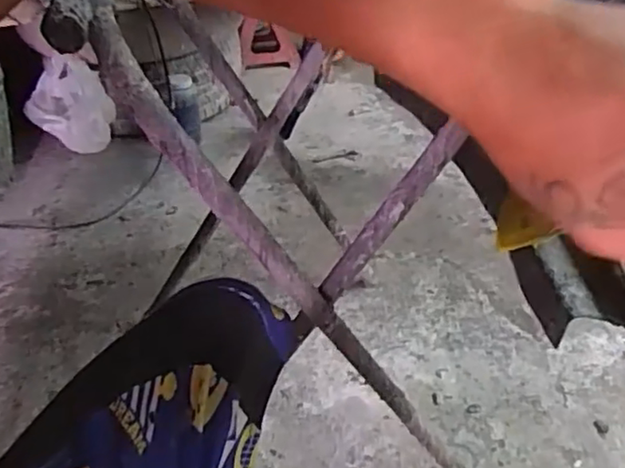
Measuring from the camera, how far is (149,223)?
1525 mm

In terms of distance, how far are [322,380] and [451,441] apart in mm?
248

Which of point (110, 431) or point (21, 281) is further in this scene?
point (21, 281)

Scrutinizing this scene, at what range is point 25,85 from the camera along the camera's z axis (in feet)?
5.780

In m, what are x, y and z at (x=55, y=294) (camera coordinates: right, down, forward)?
(-0.549, 0.130, 1.330)

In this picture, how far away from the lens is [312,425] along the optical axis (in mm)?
1065

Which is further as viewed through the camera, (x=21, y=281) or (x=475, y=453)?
(x=21, y=281)

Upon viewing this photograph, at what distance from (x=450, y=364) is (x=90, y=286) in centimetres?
78.1

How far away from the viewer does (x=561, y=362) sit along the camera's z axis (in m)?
1.172

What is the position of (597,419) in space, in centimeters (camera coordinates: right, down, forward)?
(49.3, 32.0, 107.6)

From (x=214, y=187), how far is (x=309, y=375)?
670 millimetres

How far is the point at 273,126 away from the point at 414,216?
61.7 cm

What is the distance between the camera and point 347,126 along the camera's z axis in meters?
1.935

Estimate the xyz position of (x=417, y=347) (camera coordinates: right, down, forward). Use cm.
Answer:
(20.3, 22.0, 120.3)

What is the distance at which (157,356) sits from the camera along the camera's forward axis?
2.034ft

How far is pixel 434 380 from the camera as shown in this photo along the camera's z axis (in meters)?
1.143

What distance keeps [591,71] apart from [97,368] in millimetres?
546

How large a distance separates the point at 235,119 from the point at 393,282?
96.0cm

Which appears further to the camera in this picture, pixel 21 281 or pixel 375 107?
pixel 375 107

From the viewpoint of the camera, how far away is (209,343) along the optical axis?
2.045 feet

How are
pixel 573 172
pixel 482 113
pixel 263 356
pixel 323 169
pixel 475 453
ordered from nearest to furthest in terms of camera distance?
pixel 573 172
pixel 482 113
pixel 263 356
pixel 475 453
pixel 323 169

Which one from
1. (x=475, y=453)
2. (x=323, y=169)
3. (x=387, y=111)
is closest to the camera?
(x=475, y=453)

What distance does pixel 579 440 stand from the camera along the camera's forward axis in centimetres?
103.9
